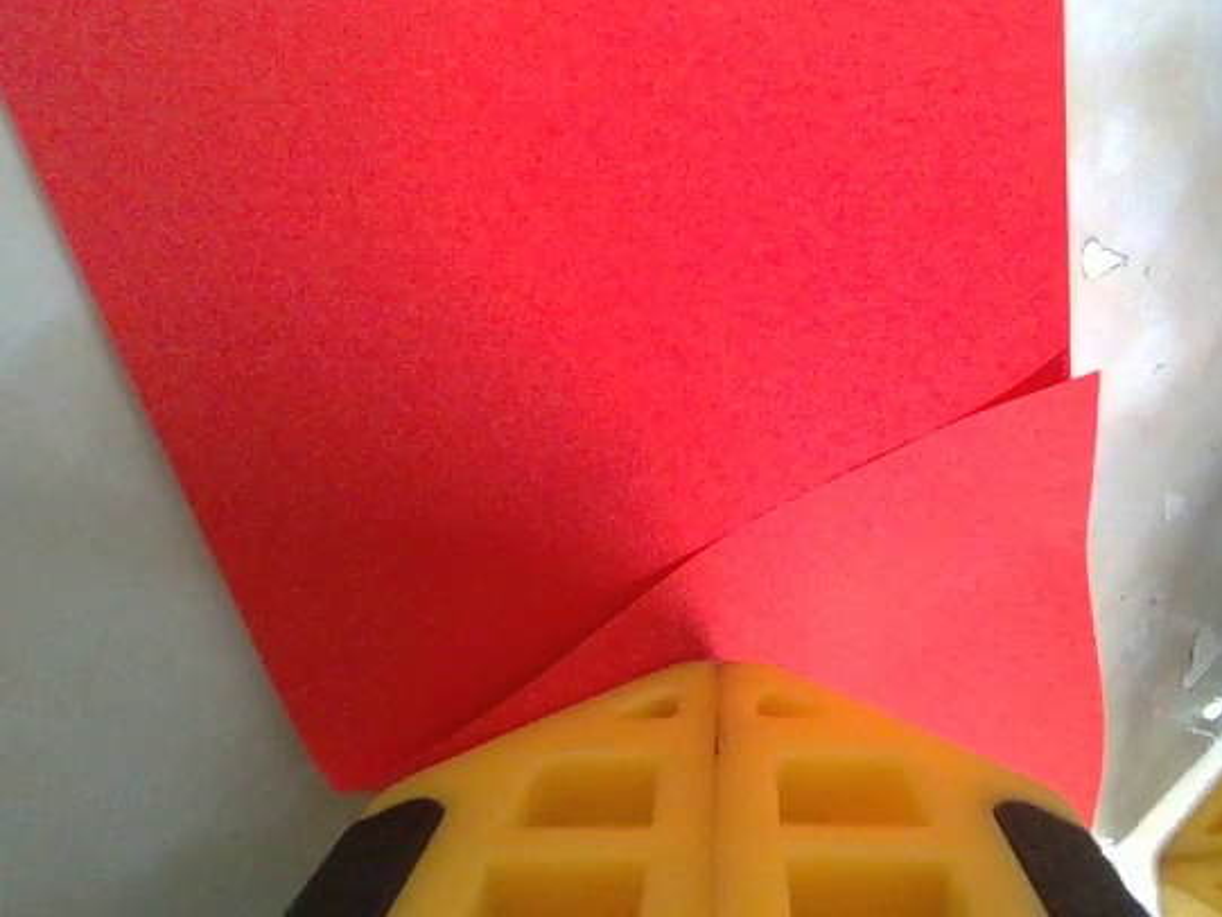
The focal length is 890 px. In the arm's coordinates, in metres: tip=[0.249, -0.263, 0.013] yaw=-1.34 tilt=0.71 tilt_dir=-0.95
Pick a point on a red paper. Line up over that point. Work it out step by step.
Red paper: at (588, 240)
Spot straight below the gripper: (709, 702)
Gap right in the image ~ -0.014 m
Gap up in the image ~ 0.049 m
Image right, in the arm's axes = (cos(yaw), sin(yaw)) = (cos(-1.34), sin(-1.34)) = (0.229, -0.973)
Image up, in the arm's axes = (-sin(yaw), cos(yaw)) = (0.973, 0.229)
Move = gap right * image right + gap up * image up = -0.014 * (0.229, -0.973) + 0.049 * (0.973, 0.229) = (0.044, 0.025) m
Goal = tip + move = (0.249, -0.263) + (0.044, 0.025) = (0.293, -0.238) m
Distance to move = sqrt(0.044**2 + 0.025**2) = 0.051 m
Lined up to begin with (within 0.02 m)? 0.051 >= 0.02, so no
